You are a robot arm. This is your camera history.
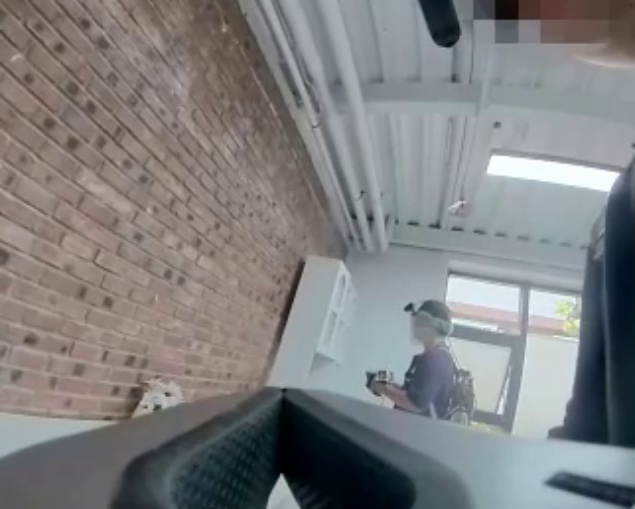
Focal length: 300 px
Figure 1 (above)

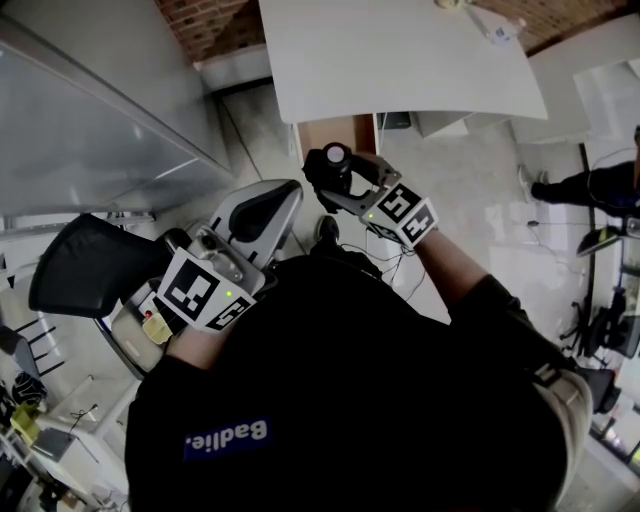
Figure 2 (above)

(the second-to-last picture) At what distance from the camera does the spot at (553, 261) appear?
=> About 315 cm.
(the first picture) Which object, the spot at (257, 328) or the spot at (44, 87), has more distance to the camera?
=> The spot at (257, 328).
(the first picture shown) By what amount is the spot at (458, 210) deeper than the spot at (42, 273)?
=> About 254 cm.
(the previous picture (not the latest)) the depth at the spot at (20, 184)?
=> About 50 cm.
